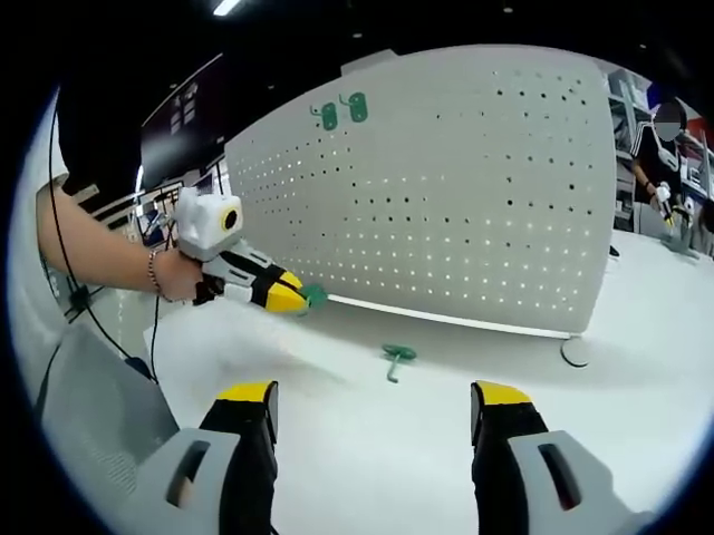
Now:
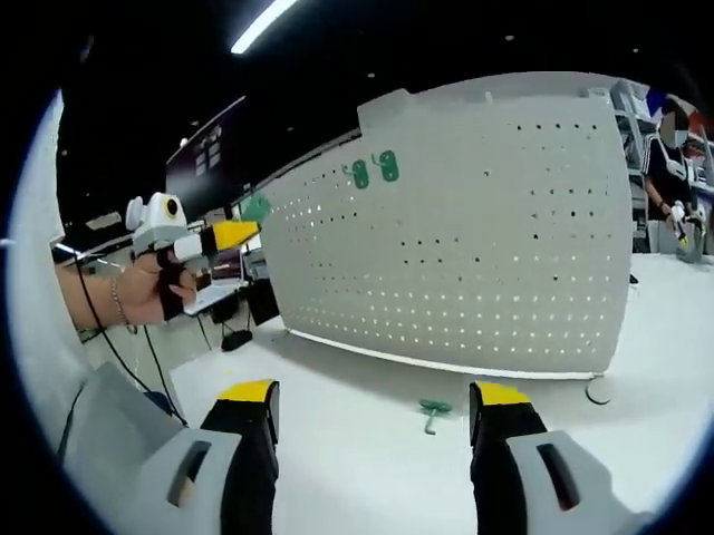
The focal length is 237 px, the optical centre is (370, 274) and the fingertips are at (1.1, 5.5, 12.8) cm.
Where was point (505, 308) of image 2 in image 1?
[476, 253]
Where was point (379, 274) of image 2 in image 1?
[345, 215]
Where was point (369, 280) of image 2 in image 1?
[334, 221]
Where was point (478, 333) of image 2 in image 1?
[446, 278]
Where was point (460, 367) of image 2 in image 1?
[426, 313]
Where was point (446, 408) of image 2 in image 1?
[411, 355]
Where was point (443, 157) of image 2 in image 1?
[414, 99]
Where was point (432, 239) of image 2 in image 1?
[399, 179]
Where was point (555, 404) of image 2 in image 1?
[527, 360]
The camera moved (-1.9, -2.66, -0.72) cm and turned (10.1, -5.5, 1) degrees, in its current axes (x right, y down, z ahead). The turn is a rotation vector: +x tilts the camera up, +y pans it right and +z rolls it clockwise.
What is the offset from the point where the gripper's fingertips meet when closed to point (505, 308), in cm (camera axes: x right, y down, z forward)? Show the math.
Match in image 1: (476, 253)
Lens distortion: too large to triangulate
Depth ≈ 27.2 cm
Right of the camera ≈ 17.7 cm
Down from the camera ≈ 4.5 cm
From the fingertips = (right, down, depth) - fingertips = (17.7, 4.5, 27.2) - (1.1, 5.5, 12.8) = (16.6, -1.0, 14.4) cm
Between the fingers? no
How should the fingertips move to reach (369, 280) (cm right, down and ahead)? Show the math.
Match in image 1: (334, 221)
Lens distortion: too large to triangulate
Depth ≈ 38.7 cm
Right of the camera = (x - centre x) * depth / focal length = (369 - 370) * 38.7 / 237 = -0.2 cm
Down from the camera = (y - centre y) * depth / focal length = (280 - 274) * 38.7 / 237 = 1.0 cm
From the fingertips = (right, down, depth) - fingertips = (-0.2, 1.0, 38.7) - (1.1, 5.5, 12.8) = (-1.3, -4.5, 25.9) cm
Between the fingers? no
